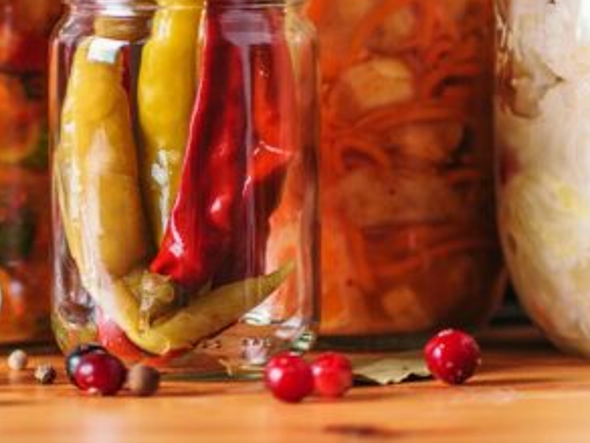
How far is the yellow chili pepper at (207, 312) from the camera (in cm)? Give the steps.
Opposite edges: (112, 289), (289, 274)
Actual size ≈ 4.6 cm
Apparent size = √((289 − 112)² + (289 − 274)²) = 178 px
Focal length ≈ 2590 px
Distance = focal length × actual size ÷ apparent size = 2590 × 4.6 ÷ 178 = 66.9 cm
